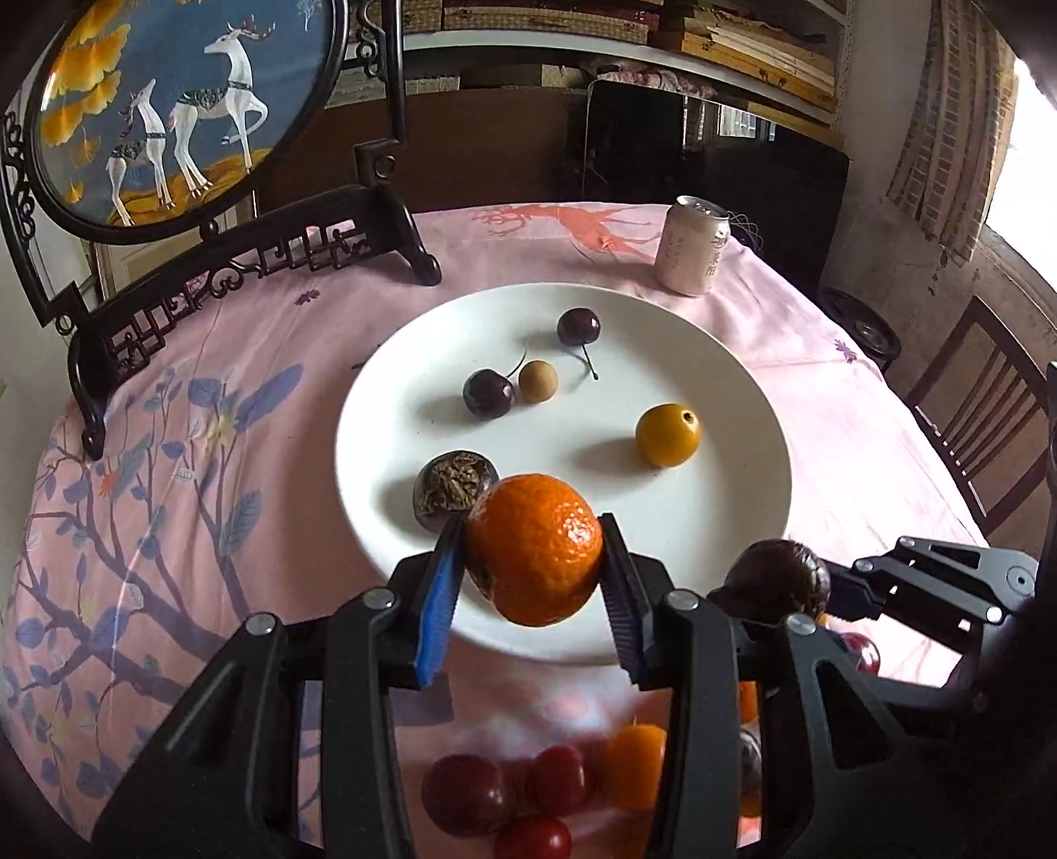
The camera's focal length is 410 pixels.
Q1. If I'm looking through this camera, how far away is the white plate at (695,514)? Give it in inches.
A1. 8.2

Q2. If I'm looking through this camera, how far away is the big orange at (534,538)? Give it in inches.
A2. 3.8

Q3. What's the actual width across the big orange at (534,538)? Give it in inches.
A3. 1.5

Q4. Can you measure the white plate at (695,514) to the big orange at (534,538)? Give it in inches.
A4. 5.7

